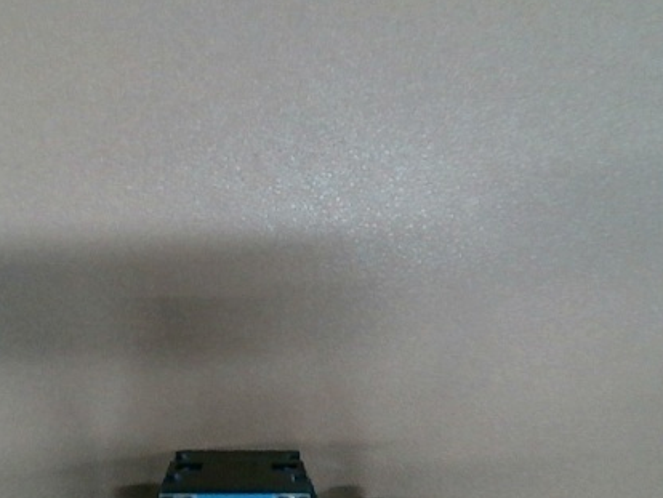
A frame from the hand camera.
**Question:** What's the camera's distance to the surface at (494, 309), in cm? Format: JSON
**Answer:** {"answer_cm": 16.0}

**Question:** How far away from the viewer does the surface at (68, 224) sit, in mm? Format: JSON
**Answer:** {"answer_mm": 146}

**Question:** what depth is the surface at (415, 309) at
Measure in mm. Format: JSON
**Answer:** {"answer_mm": 157}

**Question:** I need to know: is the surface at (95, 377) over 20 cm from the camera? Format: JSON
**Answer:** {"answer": false}

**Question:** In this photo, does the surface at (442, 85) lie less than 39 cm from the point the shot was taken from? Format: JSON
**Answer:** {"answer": true}

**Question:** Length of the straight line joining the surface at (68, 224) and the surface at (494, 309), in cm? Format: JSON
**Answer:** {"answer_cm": 10.8}

